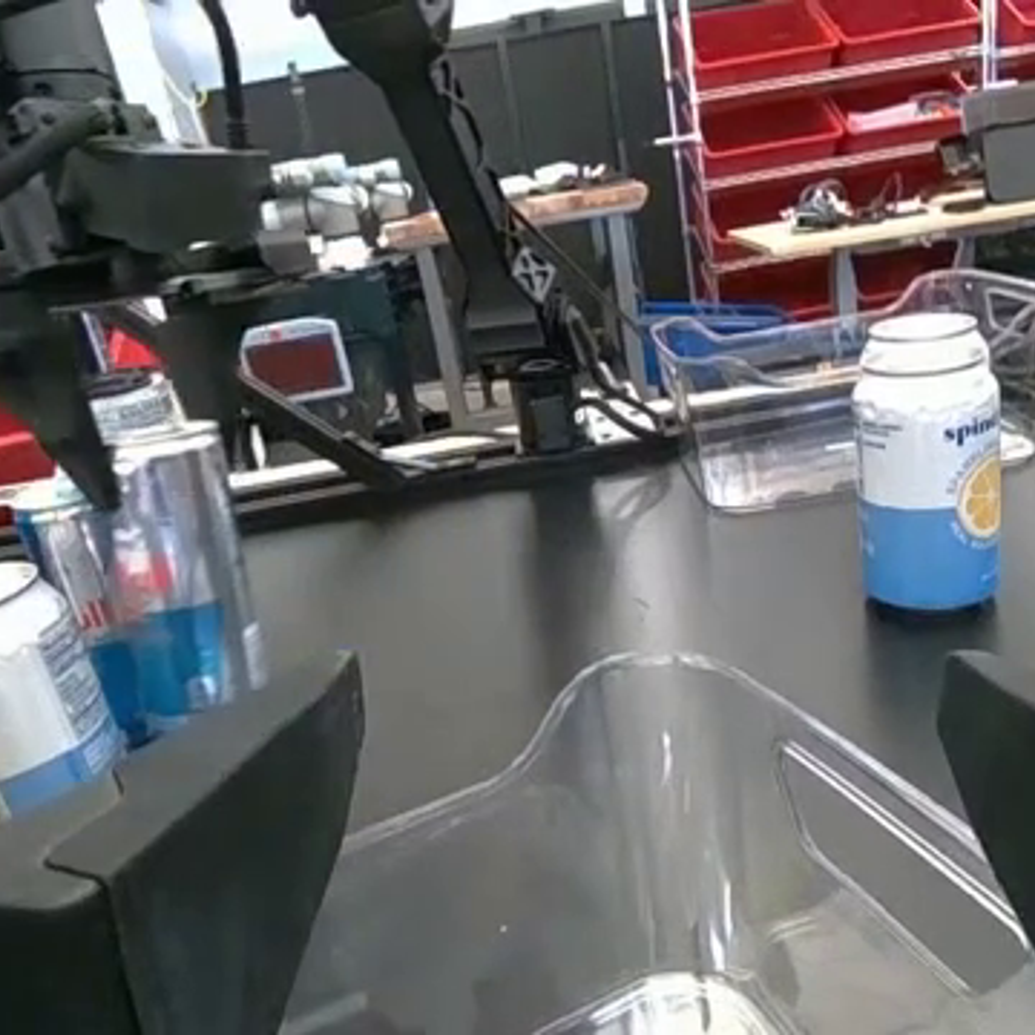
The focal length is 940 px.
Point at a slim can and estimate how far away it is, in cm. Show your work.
Pixel: (196, 636)
Endpoints: (121, 589), (243, 564)
Size in pixels = √((243 - 121)² + (589 - 564)²) = 125 px
Real size ≈ 4.9 cm
Distance = focal length · real size / size in pixels = 940 · 4.9 / 125 = 36.8 cm
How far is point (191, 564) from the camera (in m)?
0.38
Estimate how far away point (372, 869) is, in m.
0.35
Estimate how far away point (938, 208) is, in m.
2.50
